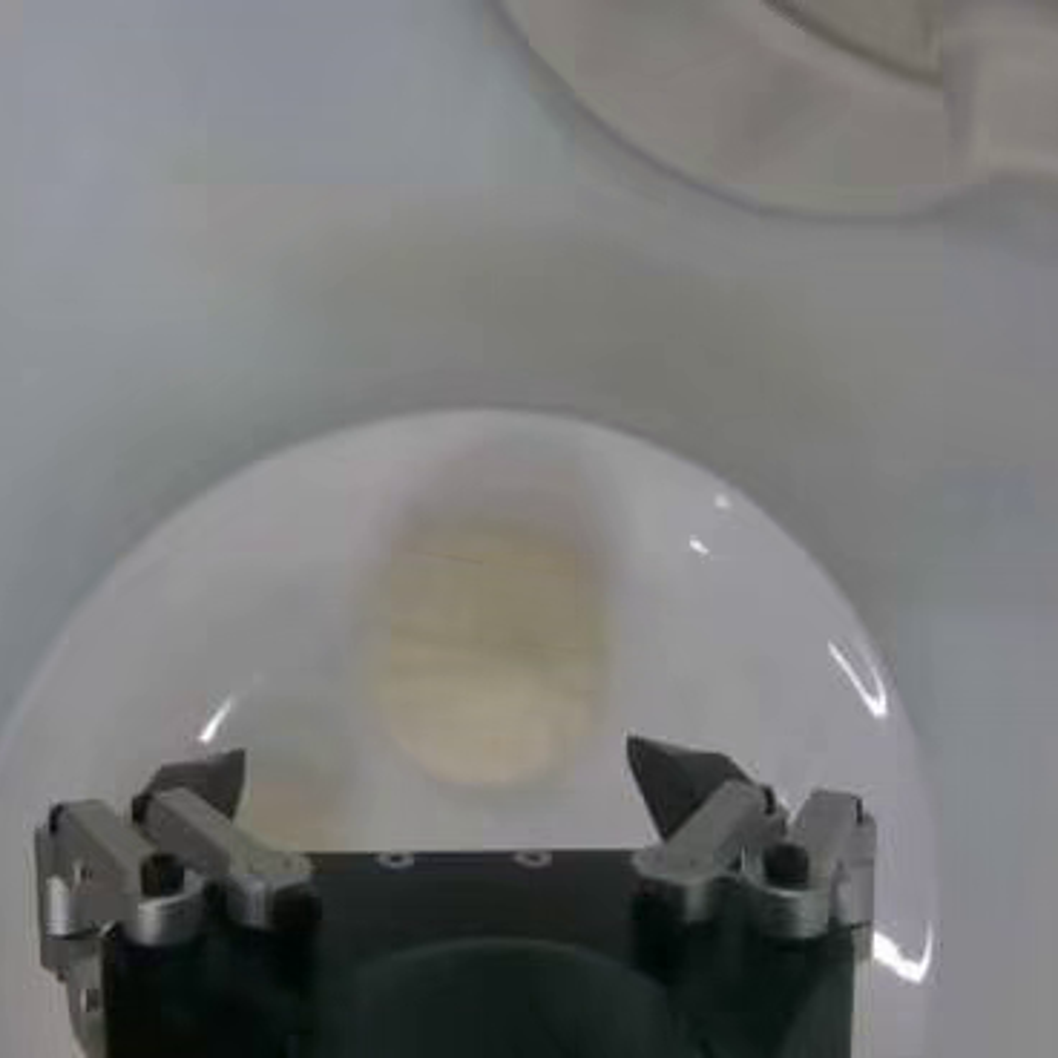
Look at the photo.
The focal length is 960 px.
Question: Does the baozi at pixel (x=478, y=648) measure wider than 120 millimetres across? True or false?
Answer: False

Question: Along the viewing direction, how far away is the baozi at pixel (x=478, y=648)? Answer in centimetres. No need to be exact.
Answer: Around 31 centimetres

